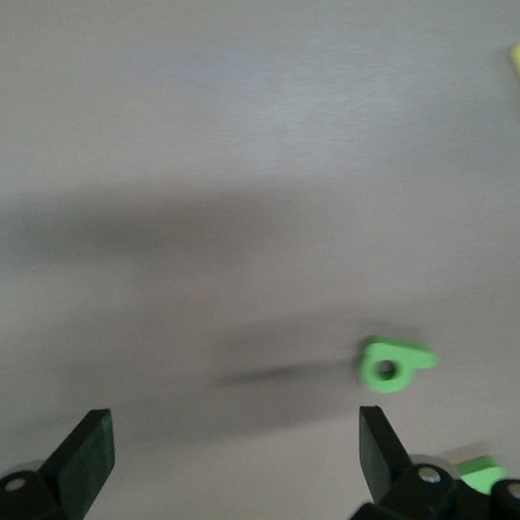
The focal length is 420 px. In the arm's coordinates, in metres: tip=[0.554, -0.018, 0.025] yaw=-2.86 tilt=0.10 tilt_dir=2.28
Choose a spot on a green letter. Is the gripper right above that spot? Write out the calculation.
Green letter: at (392, 365)
Where the gripper would land: (237, 376)
Error right in the image ≈ 0.074 m
Error up in the image ≈ 0.003 m
Image right, in the arm's axes = (cos(yaw), sin(yaw)) = (cos(-2.86), sin(-2.86)) = (-0.961, -0.278)
Image up, in the arm's axes = (-sin(yaw), cos(yaw)) = (0.278, -0.961)
Move = error right * image right + error up * image up = 0.074 * (-0.961, -0.278) + 0.003 * (0.278, -0.961) = (-0.070, -0.023) m
Target = tip + move = (0.554, -0.018) + (-0.070, -0.023) = (0.484, -0.041) m
Distance to move = sqrt((-0.070)^2 + (-0.023)^2) = 0.074 m
Lined up (within 0.02 m)? 0.074 >= 0.02, so no
